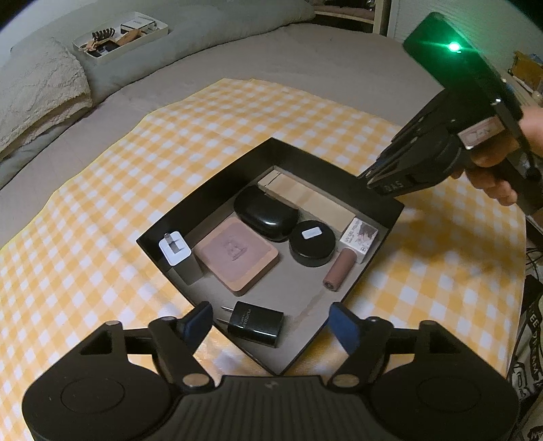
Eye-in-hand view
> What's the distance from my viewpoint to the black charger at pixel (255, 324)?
Approx. 21.3 centimeters
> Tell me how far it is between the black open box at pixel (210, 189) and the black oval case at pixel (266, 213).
Approx. 6.6 centimeters
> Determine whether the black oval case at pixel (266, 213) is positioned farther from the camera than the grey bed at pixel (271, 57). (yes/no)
No
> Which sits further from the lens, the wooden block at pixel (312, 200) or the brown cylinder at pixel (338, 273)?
The wooden block
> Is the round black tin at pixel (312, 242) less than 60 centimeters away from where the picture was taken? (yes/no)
Yes
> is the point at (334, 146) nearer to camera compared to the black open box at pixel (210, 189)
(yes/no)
No
